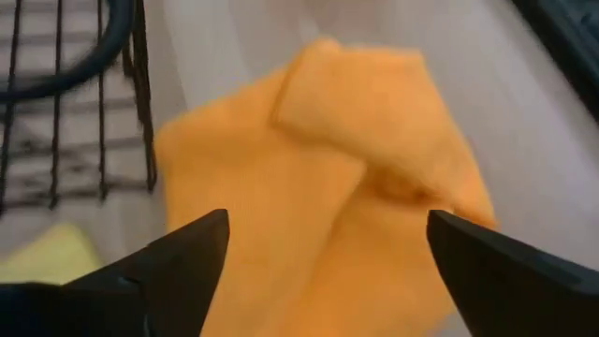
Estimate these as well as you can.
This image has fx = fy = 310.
Vertical fingertip aim correction toward the dark bar seen at (x=9, y=118) (wrist cam):
up
the dark bar seen at (x=9, y=118) lateral offset from jaws:
7.0 in to the left
the orange towel seen at (x=328, y=153) separation from fingertips:
3.1 in
